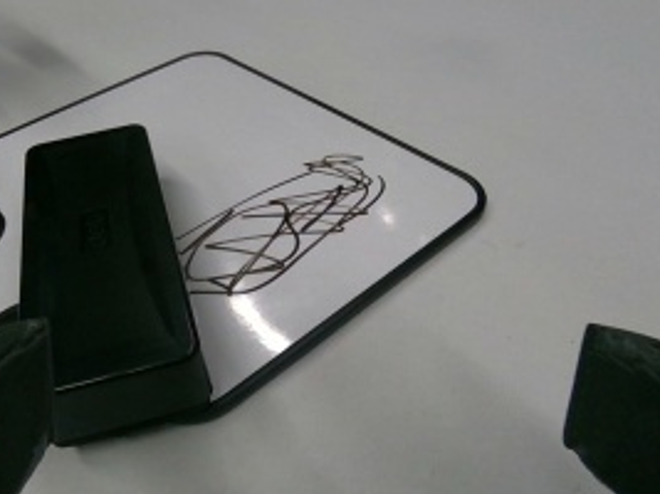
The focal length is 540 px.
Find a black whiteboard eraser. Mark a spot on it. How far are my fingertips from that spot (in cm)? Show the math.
Where the fingertips would meet: pixel (296, 327), depth ~ 11.2 cm
Black whiteboard eraser: pixel (102, 282), depth ~ 16.1 cm
Ahead = object depth - fingertip depth = 16.1 - 11.2 = 4.9 cm
Right of the fingertips ~ -5.4 cm
Down from the fingertips ~ -1.1 cm
Distance = sqrt(ahead**2 + right**2 + down**2) = sqrt(4.9**2 + (-5.4)**2 + (-1.1)**2) = 7.4 cm
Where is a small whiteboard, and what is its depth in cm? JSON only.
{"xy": [315, 206], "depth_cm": 22.2}
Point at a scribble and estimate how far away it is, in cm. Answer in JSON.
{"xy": [248, 243], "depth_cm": 21.0}
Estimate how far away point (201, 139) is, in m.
0.263
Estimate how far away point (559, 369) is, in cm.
16.5
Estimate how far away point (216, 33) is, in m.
0.351
